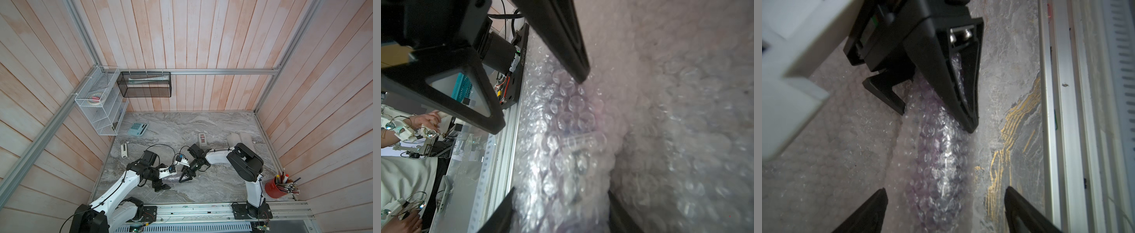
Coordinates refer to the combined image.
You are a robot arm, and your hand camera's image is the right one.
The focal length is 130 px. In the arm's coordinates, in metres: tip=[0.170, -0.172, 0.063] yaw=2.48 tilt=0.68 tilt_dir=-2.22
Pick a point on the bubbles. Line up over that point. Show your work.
Bubbles: at (940, 171)
Spot straight below the gripper: (945, 193)
Offset right in the image ≈ -0.004 m
Offset up in the image ≈ 0.015 m
Image right, in the arm's axes = (cos(yaw), sin(yaw)) = (cos(2.48), sin(2.48)) = (-0.789, 0.614)
Image up, in the arm's axes = (-sin(yaw), cos(yaw)) = (-0.614, -0.789)
Move = offset right × image right + offset up × image up = -0.004 × (-0.789, 0.614) + 0.015 × (-0.614, -0.789) = (-0.006, -0.014) m
New position = tip + move = (0.170, -0.172) + (-0.006, -0.014) = (0.164, -0.186) m
Length of the move = √((-0.006)² + (-0.014)²) = 0.015 m
Already lined up (within 0.02 m)? 0.015 < 0.02, so yes
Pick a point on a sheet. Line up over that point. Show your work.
Sheet: at (832, 140)
Spot straight below the gripper: (945, 193)
Offset right in the image ≈ -0.132 m
Offset up in the image ≈ 0.039 m
Image right, in the arm's axes = (cos(yaw), sin(yaw)) = (cos(2.48), sin(2.48)) = (-0.789, 0.614)
Image up, in the arm's axes = (-sin(yaw), cos(yaw)) = (-0.614, -0.789)
Move = offset right × image right + offset up × image up = -0.132 × (-0.789, 0.614) + 0.039 × (-0.614, -0.789) = (0.080, -0.112) m
New position = tip + move = (0.170, -0.172) + (0.080, -0.112) = (0.250, -0.284) m
Length of the move = √(0.080² + (-0.112)²) = 0.138 m
Already lined up (within 0.02 m)? 0.138 ≥ 0.02, so no
